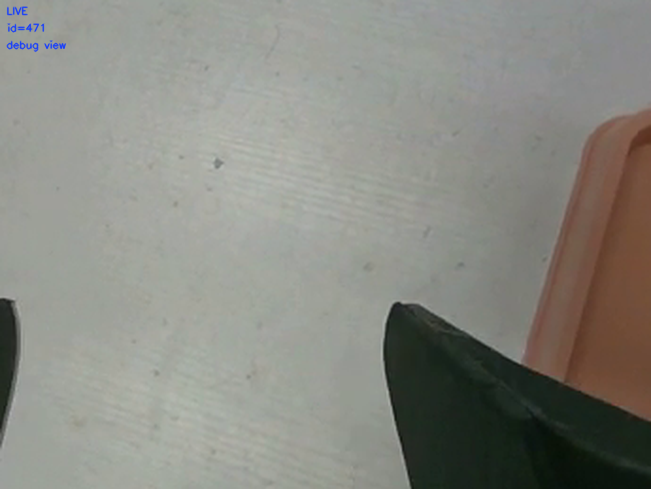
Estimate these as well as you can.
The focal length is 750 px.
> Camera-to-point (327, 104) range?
38.1 cm
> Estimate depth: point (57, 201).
39.5 cm
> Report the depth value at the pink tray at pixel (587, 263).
32.5 cm
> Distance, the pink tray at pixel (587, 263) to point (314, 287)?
12.5 cm
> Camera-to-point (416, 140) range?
37.4 cm
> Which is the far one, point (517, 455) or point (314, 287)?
point (314, 287)
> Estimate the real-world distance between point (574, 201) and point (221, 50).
18.9 cm
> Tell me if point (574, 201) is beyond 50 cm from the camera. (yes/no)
no
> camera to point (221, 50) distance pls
38.9 cm
